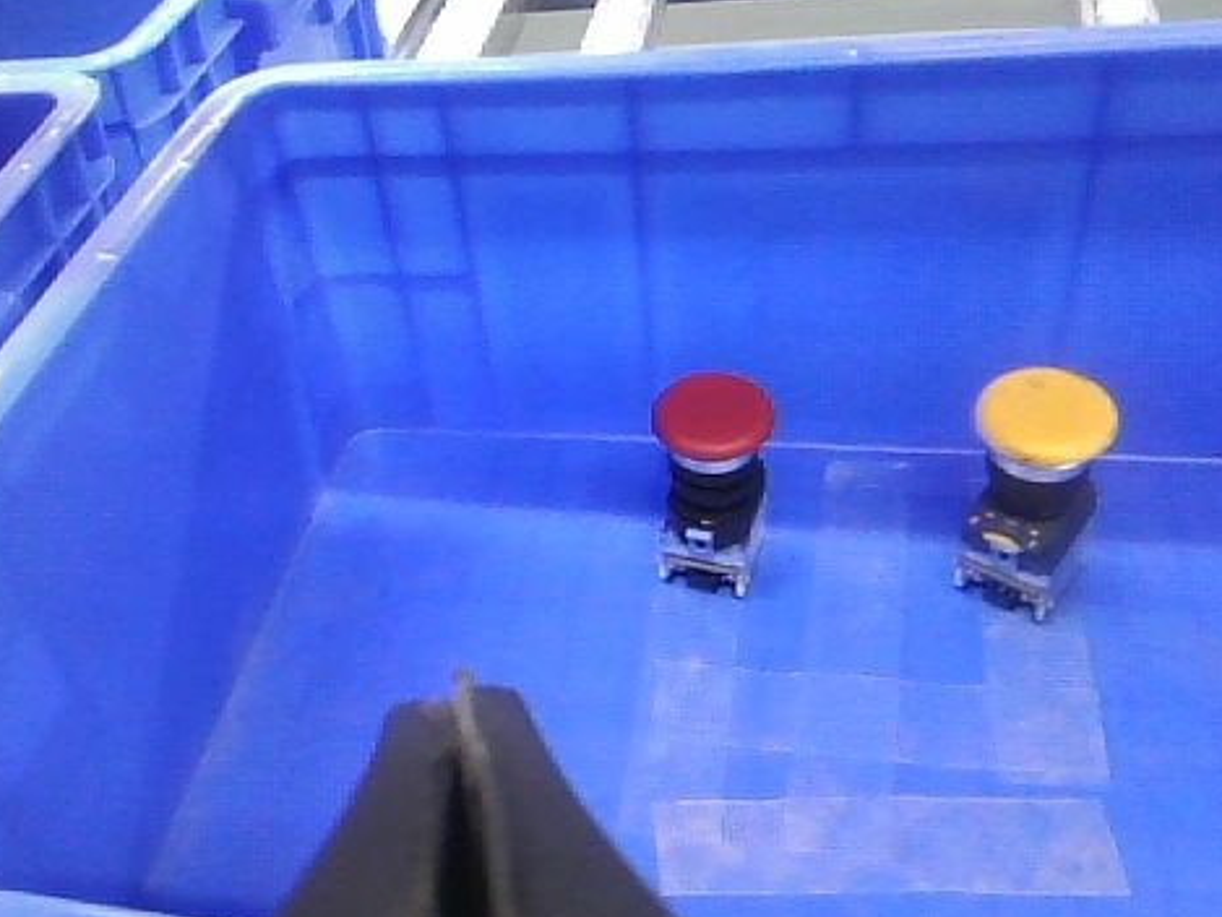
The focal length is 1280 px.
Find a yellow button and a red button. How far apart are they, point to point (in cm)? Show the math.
Yellow button: pixel (1046, 418), depth ≈ 37.8 cm
Red button: pixel (715, 418), depth ≈ 40.7 cm
Offset in the image plane ≈ 8.9 cm
Depth offset = 40.7 − 37.8 = 2.9 cm
Straight-line distance = √(offset in the image plane² + depth offset²) = √(8.9² + 2.9²) = 9.4 cm
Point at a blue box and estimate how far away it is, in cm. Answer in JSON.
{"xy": [345, 373], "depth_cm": 52.1}
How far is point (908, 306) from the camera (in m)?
0.441
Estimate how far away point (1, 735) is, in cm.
32.2
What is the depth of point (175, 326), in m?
0.403
